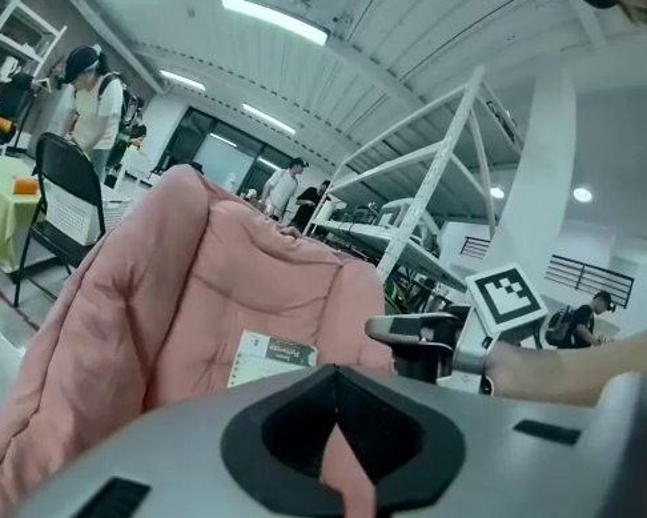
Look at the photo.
Operator: Nearer to camera: the spot at [501, 352], or the spot at [230, 298]? Tell me briefly.
Robot: Pretty sure it's the spot at [501, 352].
Operator: Taking depth into account, what's the distance between the spot at [378, 107] and the spot at [348, 119]? Tell me briefly.
Robot: Around 833 mm.
Operator: Relative to the camera, is the spot at [224, 113] farther off than the spot at [378, 107]?
Robot: Yep.
Operator: Could you work out the distance between the spot at [366, 268] and the spot at [501, 352]? Tell me briefly.
Robot: Just about 498 mm.
Operator: Work out how far the spot at [230, 298] is from the spot at [224, 113]. Tell me briefly.
Robot: Roughly 6005 mm.
Operator: Judging by depth only, is the spot at [348, 119] nearer to the viewer than the spot at [357, 270]?
Robot: Nope.
Operator: distance camera the spot at [366, 268]
Tell me briefly.
Robot: Around 632 mm.
